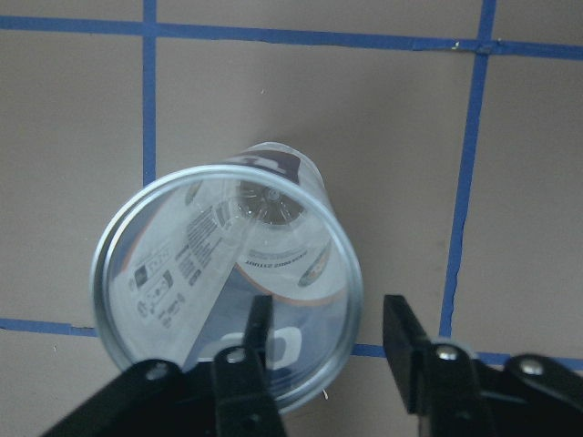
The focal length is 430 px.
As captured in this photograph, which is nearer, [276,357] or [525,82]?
[276,357]

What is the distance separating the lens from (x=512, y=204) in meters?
0.323

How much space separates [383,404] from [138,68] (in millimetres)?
329

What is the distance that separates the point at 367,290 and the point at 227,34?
221mm

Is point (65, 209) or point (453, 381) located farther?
point (65, 209)

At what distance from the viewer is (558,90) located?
309mm

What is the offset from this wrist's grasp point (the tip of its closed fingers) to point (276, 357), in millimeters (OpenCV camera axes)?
(-20, 13, -2)

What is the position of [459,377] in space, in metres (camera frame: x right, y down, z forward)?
(0.038, 0.038, 0.100)

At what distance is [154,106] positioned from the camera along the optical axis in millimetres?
321

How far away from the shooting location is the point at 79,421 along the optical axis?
3.43 inches

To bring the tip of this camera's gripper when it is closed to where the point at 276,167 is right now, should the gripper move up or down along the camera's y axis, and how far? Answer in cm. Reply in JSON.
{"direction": "up", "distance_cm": 5.8}

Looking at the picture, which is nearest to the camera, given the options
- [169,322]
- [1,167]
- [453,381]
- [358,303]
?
[453,381]

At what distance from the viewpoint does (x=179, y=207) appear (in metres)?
0.187

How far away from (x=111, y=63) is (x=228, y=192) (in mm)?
138

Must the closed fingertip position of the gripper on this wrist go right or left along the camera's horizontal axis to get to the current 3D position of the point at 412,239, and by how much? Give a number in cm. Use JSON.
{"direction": "right", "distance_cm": 7.6}

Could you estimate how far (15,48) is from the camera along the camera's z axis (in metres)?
0.317

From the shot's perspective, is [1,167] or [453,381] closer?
[453,381]

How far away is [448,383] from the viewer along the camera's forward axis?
9.7 cm

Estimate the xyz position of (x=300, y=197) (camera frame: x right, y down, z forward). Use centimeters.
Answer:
(0.0, -0.6, 13.9)

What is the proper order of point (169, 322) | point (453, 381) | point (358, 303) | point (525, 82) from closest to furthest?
point (453, 381) < point (358, 303) < point (169, 322) < point (525, 82)

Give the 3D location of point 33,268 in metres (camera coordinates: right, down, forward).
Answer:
(-0.216, 0.042, 0.345)

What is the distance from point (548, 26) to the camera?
0.302m

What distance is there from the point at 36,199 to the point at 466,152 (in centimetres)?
33.5

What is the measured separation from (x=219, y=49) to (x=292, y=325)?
8.81 inches

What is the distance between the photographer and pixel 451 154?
12.56 inches

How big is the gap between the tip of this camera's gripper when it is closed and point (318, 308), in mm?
18

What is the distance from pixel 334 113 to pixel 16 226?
0.877 feet
